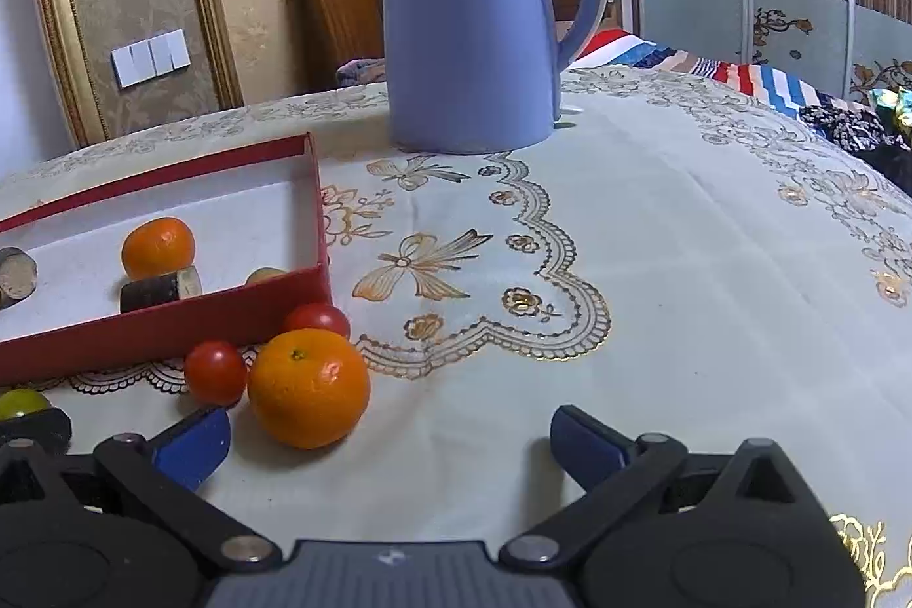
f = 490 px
In relation to the blue kettle, is the orange seen at x=306, y=384 right or left in the image? left
I'm curious, is the orange seen at x=306, y=384 narrower than 8 cm? Write 1 for yes and 0 for no. 1
which way does the orange seen at x=306, y=384 need to move to get to the embroidered cream cloth seen at x=685, y=266? left or right? right
Please say whether the red-rimmed white tray seen at x=252, y=209 appears left or right of the blue kettle in the photo. left
Image question: is the embroidered cream cloth seen at x=685, y=266 up or down from the orange seen at x=306, y=384? up
For the red-rimmed white tray seen at x=252, y=209 to reach the blue kettle, which vertical direction in the image does it need to move? up
